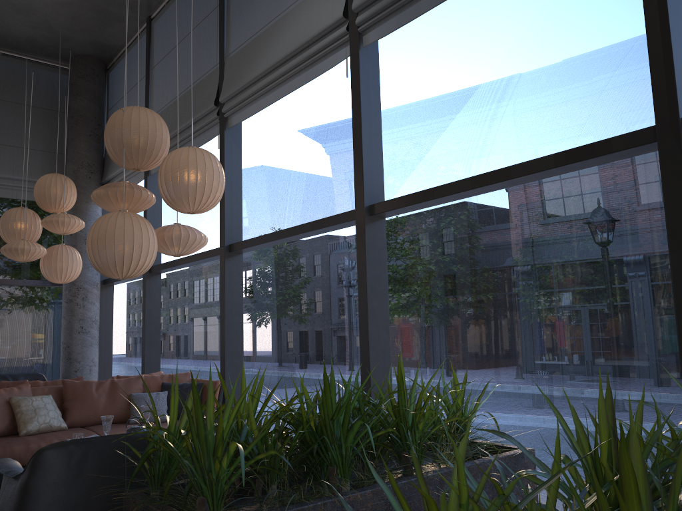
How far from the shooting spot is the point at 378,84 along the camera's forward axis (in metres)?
4.37

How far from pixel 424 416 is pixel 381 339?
1435 mm

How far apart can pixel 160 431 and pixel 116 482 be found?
1.44 feet

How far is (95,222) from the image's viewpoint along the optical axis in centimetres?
402

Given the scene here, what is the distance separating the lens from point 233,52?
584 cm

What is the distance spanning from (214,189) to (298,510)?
2532 mm

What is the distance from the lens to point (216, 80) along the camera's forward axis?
6069 millimetres

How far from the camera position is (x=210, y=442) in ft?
6.88

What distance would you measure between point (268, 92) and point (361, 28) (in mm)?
1318

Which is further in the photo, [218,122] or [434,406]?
[218,122]

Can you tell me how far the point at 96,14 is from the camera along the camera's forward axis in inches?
303

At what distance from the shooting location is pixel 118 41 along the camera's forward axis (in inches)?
331

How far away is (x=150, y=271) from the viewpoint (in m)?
7.32

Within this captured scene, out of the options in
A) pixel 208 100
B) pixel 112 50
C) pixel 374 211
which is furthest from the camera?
pixel 112 50

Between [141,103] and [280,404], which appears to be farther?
[141,103]

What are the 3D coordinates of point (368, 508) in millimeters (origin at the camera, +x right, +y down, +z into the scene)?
(107, 974, 2277)

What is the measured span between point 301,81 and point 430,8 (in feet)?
4.73

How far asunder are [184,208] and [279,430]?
6.84ft

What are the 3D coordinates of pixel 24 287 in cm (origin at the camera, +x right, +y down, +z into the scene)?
(-513, 52, 959)

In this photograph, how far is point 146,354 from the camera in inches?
283

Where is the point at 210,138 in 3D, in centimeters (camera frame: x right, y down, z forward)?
(-137, -123, 619)

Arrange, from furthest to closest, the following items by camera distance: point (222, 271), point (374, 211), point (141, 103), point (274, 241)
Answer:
point (141, 103)
point (222, 271)
point (274, 241)
point (374, 211)

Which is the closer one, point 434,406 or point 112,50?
point 434,406
